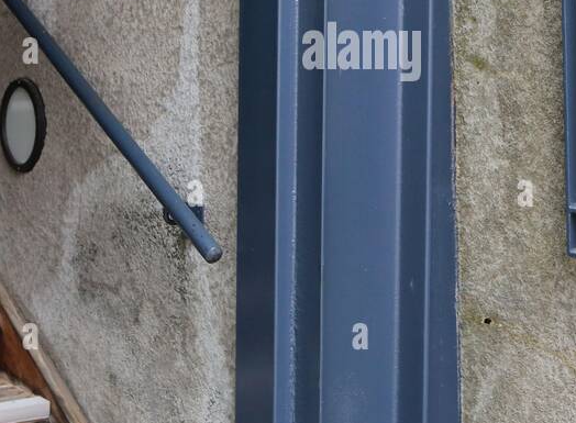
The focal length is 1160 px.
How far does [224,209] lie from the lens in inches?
95.1

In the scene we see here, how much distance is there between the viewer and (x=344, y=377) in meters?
2.21

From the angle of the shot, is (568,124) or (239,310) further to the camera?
(239,310)

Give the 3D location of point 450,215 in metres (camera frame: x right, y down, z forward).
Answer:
(0.31, 0.01, 2.19)

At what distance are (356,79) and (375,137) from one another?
0.38ft

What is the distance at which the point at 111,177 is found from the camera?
2773 millimetres

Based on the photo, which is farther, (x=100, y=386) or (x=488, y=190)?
(x=100, y=386)

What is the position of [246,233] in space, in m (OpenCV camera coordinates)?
(-0.08, 0.04, 2.32)

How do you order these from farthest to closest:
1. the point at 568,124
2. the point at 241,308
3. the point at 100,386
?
the point at 100,386 > the point at 241,308 > the point at 568,124

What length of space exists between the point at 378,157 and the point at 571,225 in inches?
15.5

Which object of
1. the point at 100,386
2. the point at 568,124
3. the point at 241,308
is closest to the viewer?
the point at 568,124

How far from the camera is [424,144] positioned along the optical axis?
84.6 inches

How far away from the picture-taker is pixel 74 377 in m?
3.01

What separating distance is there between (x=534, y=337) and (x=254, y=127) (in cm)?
67

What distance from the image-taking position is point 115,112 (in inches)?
109

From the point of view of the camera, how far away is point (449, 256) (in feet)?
7.20

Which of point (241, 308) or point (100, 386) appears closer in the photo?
point (241, 308)

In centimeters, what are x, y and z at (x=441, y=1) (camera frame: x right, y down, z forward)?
(29, -40, 215)

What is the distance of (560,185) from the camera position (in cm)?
199

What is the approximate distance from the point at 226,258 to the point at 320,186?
294 mm

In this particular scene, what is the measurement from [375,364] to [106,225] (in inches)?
35.4

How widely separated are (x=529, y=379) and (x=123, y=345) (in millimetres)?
1074

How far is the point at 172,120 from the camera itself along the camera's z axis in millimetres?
2572
